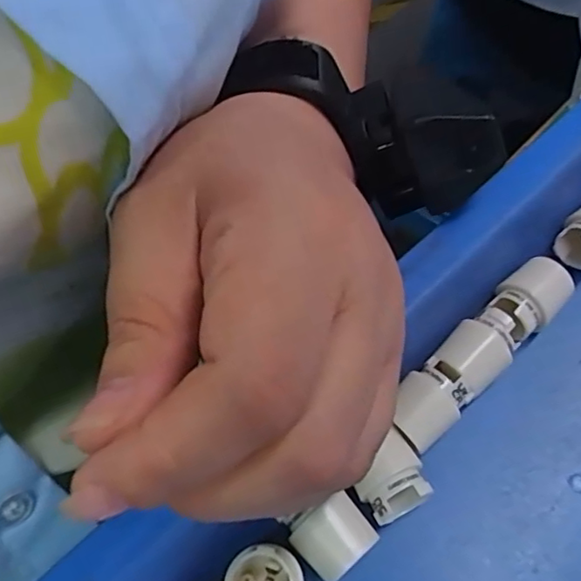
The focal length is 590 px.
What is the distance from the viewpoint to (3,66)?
11.9 cm

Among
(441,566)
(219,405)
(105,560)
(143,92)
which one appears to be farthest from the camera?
(441,566)

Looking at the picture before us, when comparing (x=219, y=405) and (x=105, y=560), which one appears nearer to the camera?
(x=219, y=405)

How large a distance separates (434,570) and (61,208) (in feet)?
0.475

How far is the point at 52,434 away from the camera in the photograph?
19.6cm

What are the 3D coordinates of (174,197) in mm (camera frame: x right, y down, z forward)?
(-25, -21, 135)

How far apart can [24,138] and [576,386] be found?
0.183 meters

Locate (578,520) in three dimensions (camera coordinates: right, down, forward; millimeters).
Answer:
(91, 72, 177)

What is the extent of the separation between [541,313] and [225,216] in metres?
0.123

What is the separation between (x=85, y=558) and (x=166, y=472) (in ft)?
0.220

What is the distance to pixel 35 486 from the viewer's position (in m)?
0.192

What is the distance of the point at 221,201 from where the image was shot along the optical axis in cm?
12.6

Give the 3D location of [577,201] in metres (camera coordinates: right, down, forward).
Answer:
(0.109, -0.034, 0.217)

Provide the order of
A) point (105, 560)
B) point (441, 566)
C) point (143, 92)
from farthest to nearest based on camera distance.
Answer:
1. point (441, 566)
2. point (105, 560)
3. point (143, 92)

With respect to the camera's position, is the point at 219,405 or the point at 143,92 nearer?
the point at 219,405

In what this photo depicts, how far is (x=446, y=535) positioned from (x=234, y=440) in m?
0.110

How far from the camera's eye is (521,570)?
0.171 meters

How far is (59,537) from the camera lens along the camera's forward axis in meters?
0.199

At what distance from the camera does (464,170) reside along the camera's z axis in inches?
6.90

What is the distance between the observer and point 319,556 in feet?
0.550

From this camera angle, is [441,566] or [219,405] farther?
[441,566]

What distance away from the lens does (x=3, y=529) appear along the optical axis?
18.7cm

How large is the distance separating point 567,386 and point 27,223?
0.174 meters
